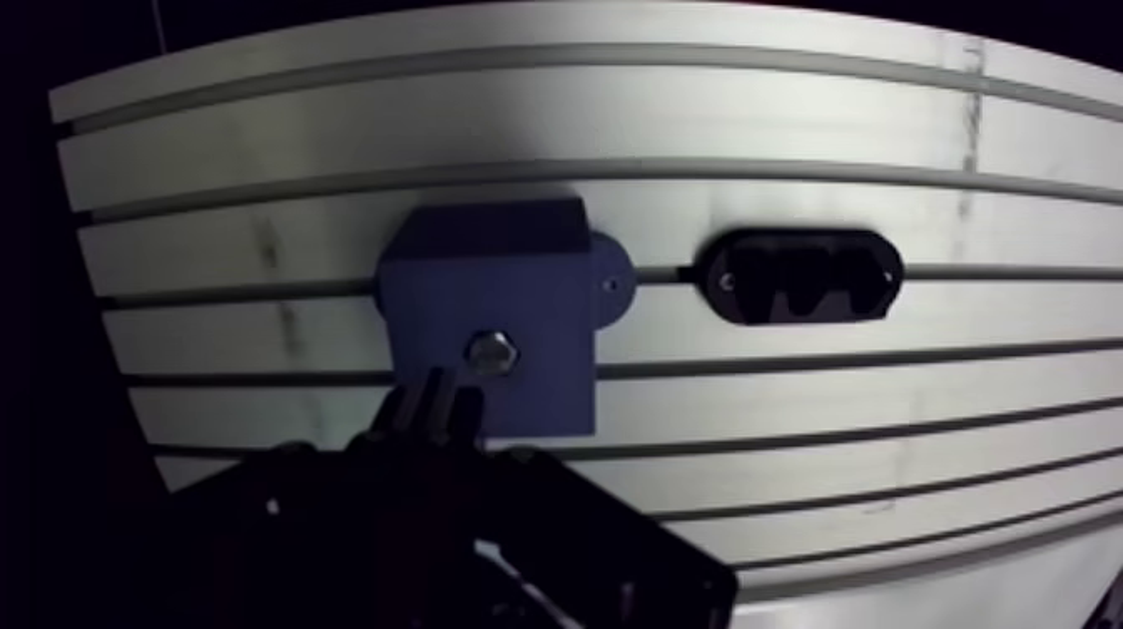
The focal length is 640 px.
Question: Set the gripper width for the bolt at 493,352: how wide is it? Use millimeters. Digits only.
Answer: 19

Question: Tell me the distance from the camera to the bolt at 493,352. Use millimeters. Digits only.
Answer: 228

